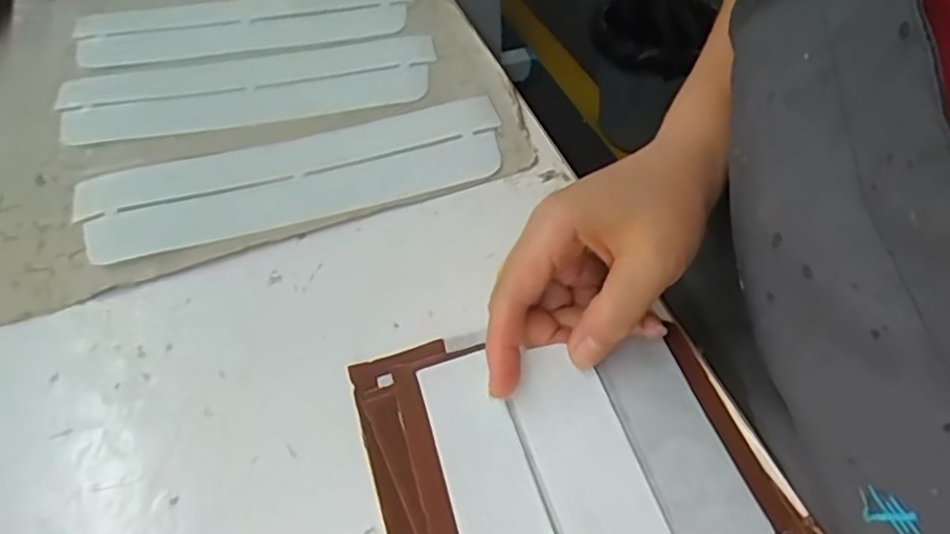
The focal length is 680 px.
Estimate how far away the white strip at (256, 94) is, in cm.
41.8
